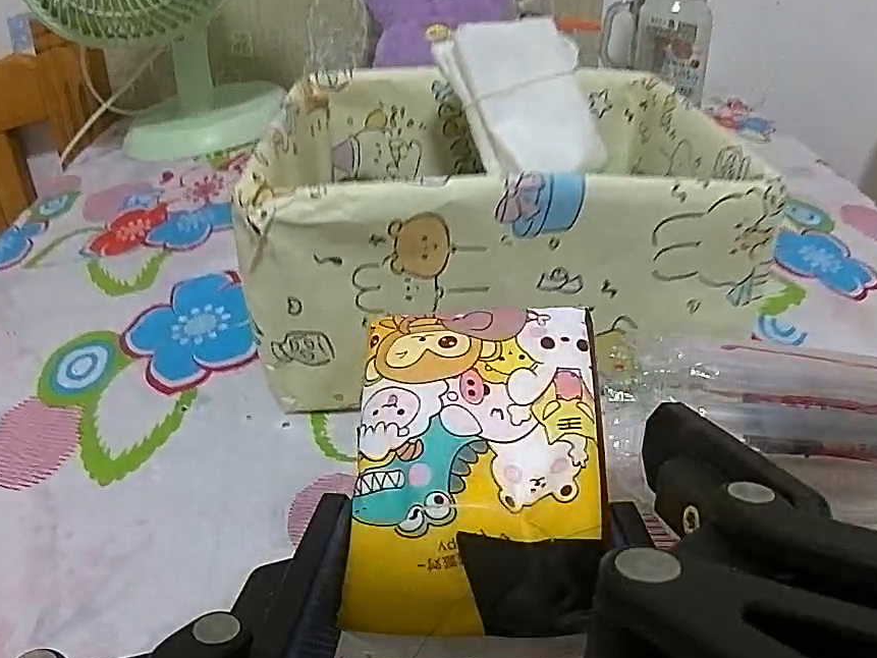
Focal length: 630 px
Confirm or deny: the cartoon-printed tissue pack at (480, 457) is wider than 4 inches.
No

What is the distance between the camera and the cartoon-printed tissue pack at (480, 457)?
4.4 inches

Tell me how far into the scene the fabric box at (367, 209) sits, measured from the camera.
7.3 inches

